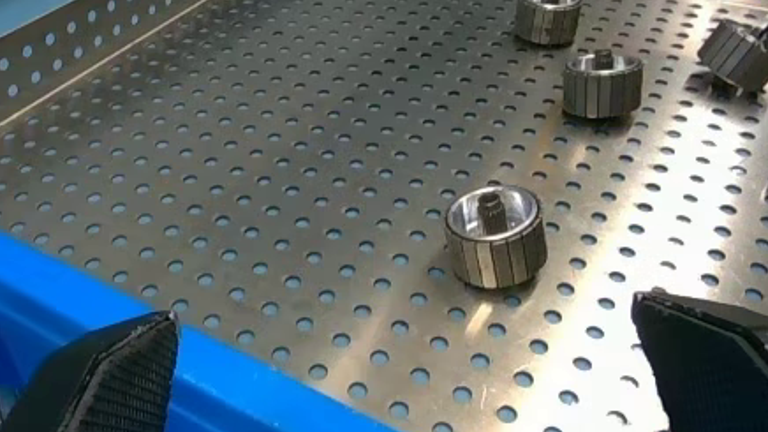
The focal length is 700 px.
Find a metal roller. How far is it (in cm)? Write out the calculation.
Pixel: (492, 226)
Opposite edges: (489, 187), (502, 286)
Size in the image = sqrt((502 - 489)^2 + (286 - 187)^2) = 100 px
True size: about 3.7 cm
Distance = focal length * true size / size in the image = 700 * 3.7 / 100 = 25.9 cm
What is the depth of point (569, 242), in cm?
27.1
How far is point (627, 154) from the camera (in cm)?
31.2
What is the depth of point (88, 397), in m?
0.074
